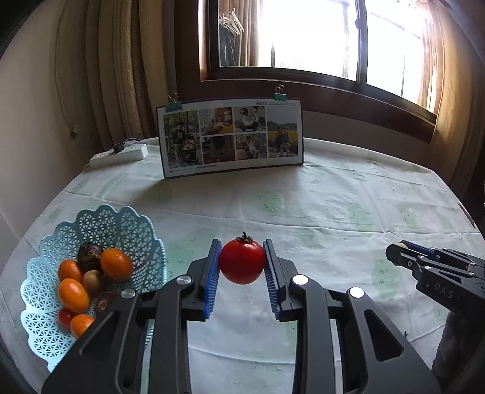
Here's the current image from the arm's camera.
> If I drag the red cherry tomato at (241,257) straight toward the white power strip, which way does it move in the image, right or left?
left
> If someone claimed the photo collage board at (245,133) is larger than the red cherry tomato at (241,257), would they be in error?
no
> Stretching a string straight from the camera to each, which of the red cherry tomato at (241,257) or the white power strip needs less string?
the red cherry tomato
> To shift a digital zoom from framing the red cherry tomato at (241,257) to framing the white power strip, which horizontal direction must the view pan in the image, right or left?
left
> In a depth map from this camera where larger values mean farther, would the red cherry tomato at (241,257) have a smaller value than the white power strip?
yes
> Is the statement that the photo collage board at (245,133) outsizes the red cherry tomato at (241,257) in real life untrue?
no
